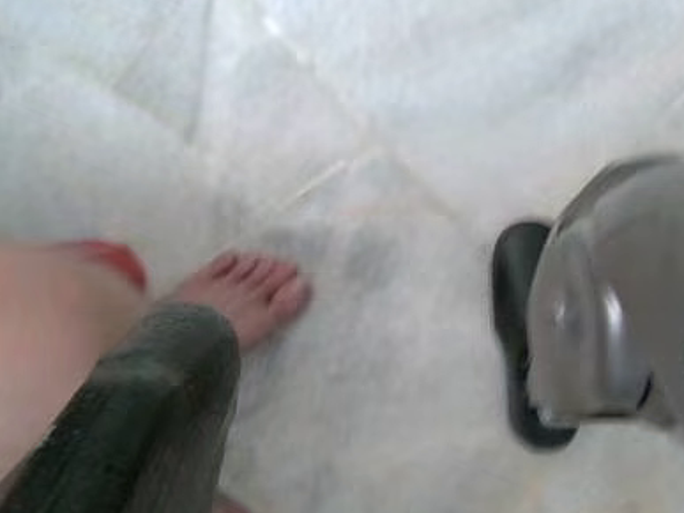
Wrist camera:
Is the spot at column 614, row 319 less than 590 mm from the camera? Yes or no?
yes

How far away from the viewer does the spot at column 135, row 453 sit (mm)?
66 mm

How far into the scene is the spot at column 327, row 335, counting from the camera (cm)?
61.8 cm

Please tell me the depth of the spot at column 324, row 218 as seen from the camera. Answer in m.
0.609 m

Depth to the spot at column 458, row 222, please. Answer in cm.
59.9 cm

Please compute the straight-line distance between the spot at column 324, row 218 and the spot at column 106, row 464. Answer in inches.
21.6 in

